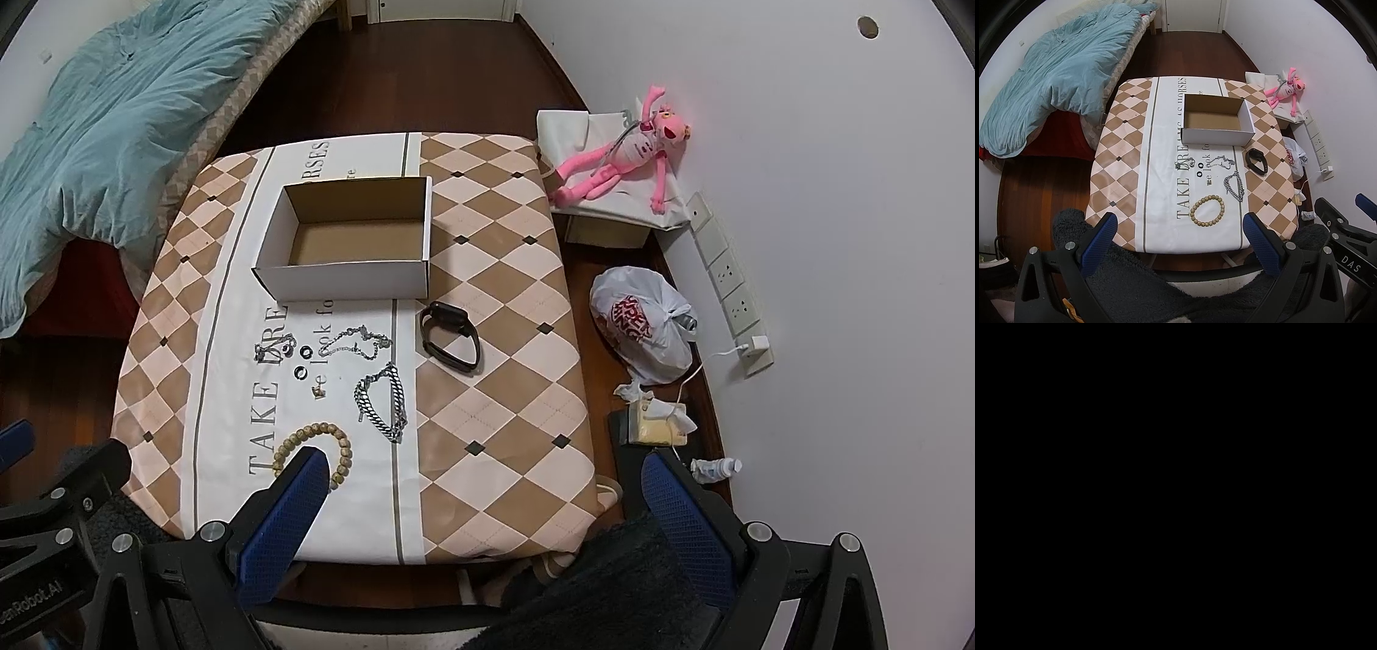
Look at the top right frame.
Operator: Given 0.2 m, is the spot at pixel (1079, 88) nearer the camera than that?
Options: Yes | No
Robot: No
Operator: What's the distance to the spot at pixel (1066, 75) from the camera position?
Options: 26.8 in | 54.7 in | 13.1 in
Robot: 13.1 in
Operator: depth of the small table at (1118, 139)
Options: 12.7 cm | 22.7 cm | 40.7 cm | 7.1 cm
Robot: 40.7 cm
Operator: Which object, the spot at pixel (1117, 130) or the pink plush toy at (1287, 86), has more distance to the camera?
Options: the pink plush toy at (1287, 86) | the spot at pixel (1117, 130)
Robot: the pink plush toy at (1287, 86)
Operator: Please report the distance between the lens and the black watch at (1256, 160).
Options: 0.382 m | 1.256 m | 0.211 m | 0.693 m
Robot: 0.382 m
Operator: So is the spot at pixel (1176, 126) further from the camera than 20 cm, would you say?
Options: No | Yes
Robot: Yes
